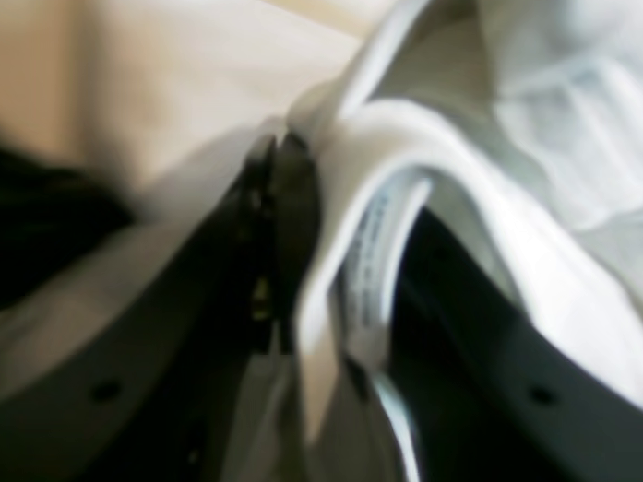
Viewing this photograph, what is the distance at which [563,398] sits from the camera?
0.190 ft

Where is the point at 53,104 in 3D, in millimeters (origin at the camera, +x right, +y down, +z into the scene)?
(-100, -51, 187)

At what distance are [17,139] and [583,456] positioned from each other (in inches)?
7.66

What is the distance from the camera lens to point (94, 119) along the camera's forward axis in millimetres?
189

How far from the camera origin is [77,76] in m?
0.191

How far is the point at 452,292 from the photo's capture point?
0.075 meters

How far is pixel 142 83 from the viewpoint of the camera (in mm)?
197

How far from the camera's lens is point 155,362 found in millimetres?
62

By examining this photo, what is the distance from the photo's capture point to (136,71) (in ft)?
0.650

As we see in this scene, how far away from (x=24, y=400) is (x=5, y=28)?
180 millimetres

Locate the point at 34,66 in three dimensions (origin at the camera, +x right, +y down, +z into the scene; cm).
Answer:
(-10.7, -6.5, 18.6)

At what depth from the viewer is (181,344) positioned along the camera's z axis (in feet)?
0.214

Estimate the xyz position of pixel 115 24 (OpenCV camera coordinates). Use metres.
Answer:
(-0.083, -0.087, 0.199)

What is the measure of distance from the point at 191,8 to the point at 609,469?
0.225m

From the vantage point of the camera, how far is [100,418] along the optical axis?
0.054m

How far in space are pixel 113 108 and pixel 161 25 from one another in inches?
1.76
